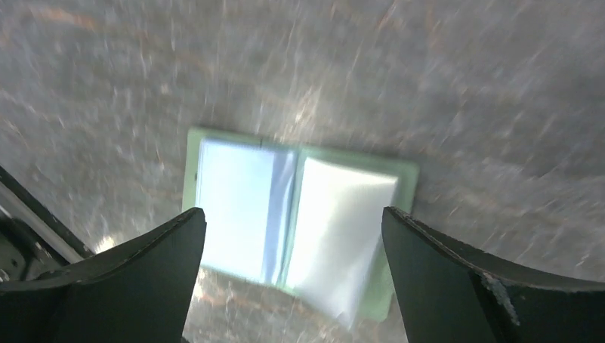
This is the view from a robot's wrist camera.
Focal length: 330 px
what is distance of point [460, 301] to the camera Answer: 3.1in or so.
Point [414, 272] nearer to the lens than point [202, 189]? Answer: Yes
Roughly how far is point [63, 274] from point [202, 189] in the actual scene? Answer: About 6.2in, straight-line.
What's the spatial distance between point [414, 272] and point [460, 301]? Answer: 1.2in
How far away from the viewer does point [231, 21] sit? Answer: I'd estimate 8.7in.
Tell me how far into the scene point [129, 298] sits, measured from the camera. Answer: 3.2in.
